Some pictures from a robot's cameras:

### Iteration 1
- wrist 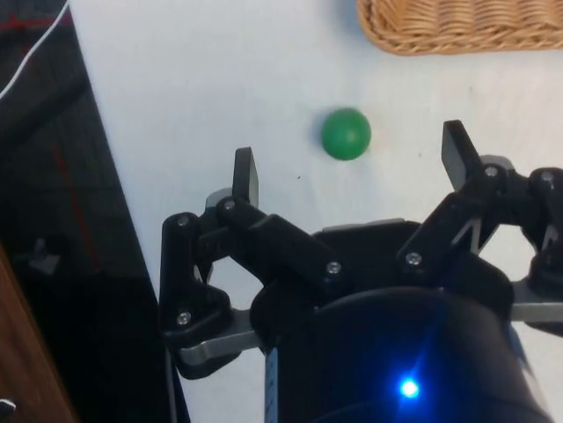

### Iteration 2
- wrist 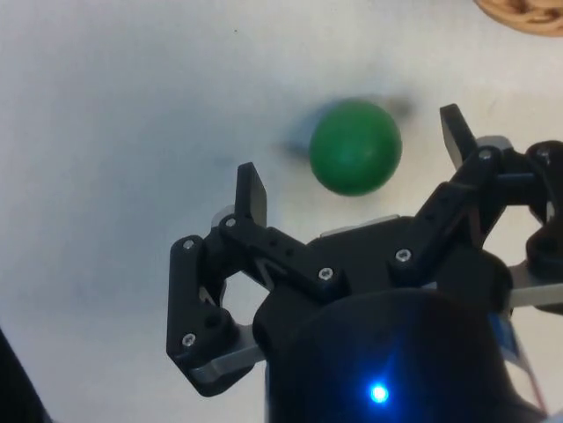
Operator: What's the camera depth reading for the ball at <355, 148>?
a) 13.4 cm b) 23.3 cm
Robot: b
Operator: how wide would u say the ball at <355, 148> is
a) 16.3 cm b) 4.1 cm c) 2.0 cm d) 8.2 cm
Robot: b
